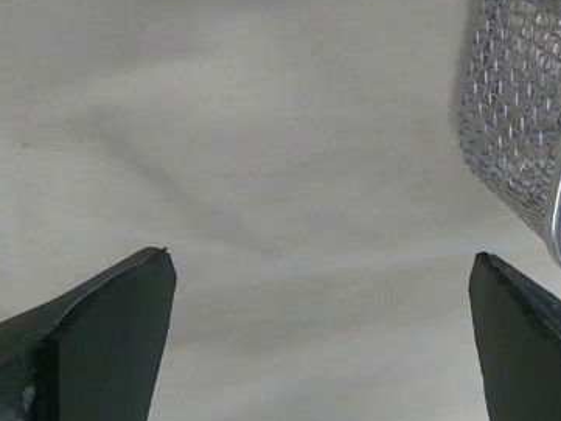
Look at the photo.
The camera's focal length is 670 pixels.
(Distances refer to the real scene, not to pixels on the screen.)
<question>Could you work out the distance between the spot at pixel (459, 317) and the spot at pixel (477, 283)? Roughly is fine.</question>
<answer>Roughly 153 mm in a straight line.</answer>
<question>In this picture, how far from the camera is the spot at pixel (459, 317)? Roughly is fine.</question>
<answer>It's 284 mm away.</answer>
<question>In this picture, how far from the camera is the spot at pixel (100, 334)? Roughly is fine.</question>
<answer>Depth: 109 mm.</answer>
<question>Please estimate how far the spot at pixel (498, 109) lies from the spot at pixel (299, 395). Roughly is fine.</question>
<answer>It's about 145 mm.</answer>
